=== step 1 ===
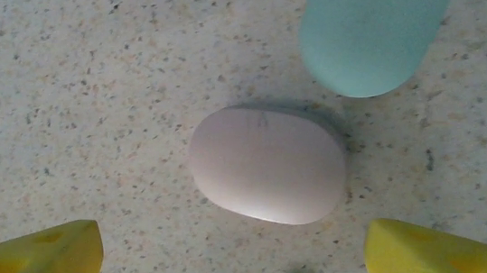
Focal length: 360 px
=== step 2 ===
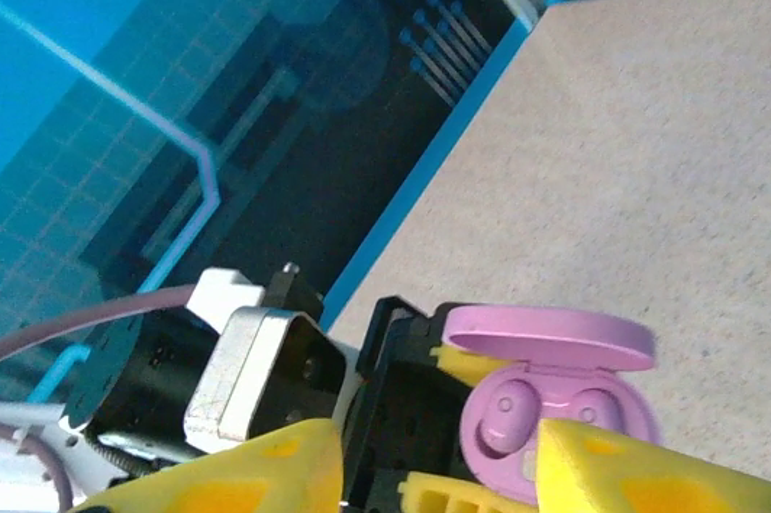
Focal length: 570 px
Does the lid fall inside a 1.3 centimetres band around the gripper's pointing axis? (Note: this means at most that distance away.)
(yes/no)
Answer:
no
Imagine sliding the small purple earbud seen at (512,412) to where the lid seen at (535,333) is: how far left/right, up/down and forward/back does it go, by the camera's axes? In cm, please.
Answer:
0.2 centimetres to the right; 2.7 centimetres up; 2.4 centimetres back
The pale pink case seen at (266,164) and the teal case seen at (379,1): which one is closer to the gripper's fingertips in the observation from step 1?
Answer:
the pale pink case
